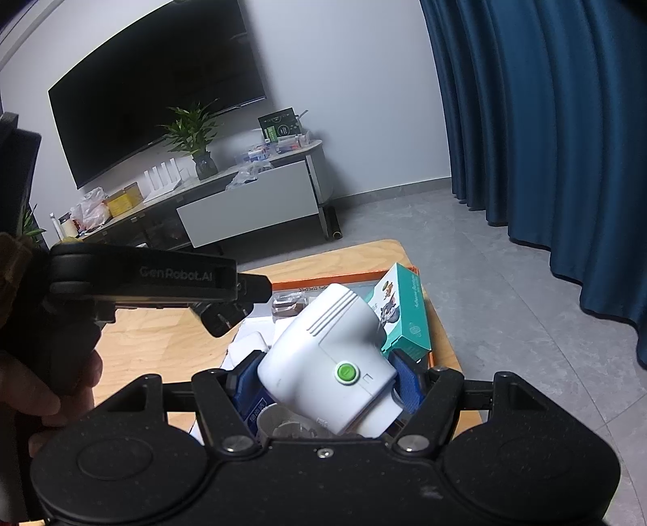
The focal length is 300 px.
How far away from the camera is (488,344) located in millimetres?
718

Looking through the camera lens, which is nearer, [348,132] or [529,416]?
[529,416]

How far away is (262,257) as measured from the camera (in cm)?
143.1

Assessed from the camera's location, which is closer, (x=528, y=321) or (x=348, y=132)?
(x=528, y=321)

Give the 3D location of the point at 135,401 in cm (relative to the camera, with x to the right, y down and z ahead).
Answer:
(-5.7, 3.5, 7.2)

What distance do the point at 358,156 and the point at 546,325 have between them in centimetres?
127.5

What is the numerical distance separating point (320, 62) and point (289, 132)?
428 millimetres

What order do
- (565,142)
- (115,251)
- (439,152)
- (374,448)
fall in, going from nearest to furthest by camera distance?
(374,448)
(115,251)
(565,142)
(439,152)

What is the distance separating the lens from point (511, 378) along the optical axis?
0.080 m

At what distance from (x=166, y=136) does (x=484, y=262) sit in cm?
164.4

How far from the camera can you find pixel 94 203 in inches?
50.92

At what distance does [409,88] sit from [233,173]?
101.7 centimetres

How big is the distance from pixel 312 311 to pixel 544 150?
1086 mm

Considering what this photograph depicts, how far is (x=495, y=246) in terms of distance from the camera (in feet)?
3.518

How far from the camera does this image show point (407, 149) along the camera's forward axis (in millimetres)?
1526

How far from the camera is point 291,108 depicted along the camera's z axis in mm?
1293

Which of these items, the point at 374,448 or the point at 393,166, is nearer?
the point at 374,448

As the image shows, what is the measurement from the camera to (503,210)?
44.86 inches

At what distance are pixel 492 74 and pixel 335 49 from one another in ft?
2.643

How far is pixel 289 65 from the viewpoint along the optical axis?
1.243 metres

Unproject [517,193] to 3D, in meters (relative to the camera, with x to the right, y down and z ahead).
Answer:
(0.711, -0.345, 0.930)

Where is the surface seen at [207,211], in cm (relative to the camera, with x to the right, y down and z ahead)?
(-51.5, -31.6, 119.8)

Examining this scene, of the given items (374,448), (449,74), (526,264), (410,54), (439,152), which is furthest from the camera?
(439,152)
